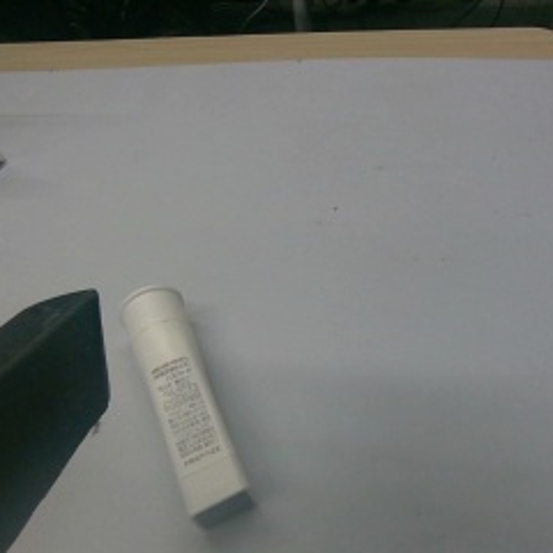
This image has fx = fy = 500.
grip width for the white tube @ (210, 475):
0.7 in
